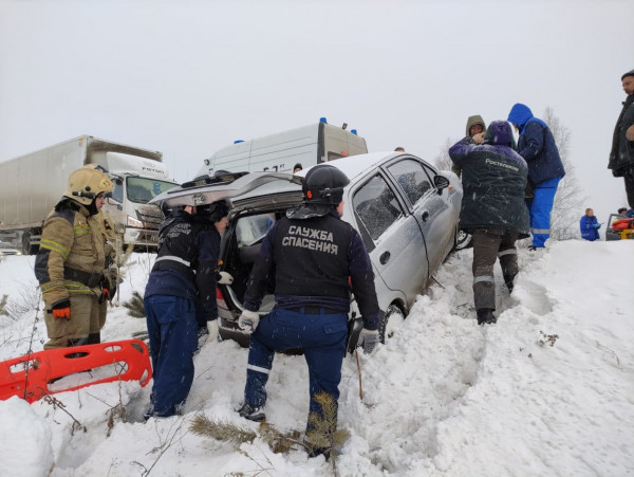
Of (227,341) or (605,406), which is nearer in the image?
(605,406)

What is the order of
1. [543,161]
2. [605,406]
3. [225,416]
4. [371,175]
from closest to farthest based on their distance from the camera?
[605,406]
[225,416]
[371,175]
[543,161]

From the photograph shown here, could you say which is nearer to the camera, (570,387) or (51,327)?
(570,387)

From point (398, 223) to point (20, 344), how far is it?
5.92 metres

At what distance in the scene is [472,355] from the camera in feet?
9.55

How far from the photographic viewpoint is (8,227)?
1507 centimetres

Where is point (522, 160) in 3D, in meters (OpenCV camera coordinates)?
(2.16, -0.82, 3.93)

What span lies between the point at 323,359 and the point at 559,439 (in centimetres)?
133

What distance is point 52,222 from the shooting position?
3383 millimetres

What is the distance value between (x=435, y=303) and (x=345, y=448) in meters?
1.81

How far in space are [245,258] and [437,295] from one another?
208cm

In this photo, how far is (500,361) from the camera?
2.52 meters

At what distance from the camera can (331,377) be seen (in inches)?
96.3

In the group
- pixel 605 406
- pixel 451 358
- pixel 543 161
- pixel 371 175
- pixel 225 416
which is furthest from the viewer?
pixel 543 161

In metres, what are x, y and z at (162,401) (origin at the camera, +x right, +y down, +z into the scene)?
(-1.16, 1.22, 2.79)

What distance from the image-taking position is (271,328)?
8.30ft

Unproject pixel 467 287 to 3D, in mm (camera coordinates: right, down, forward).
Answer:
(1708, 551, 4234)

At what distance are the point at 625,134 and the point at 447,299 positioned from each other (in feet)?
9.11

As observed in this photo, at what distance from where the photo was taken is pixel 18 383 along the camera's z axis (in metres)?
2.74

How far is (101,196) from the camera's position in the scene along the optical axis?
3.74 metres

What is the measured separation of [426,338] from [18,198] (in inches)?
671

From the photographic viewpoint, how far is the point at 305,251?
250cm

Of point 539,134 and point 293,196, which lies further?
point 539,134
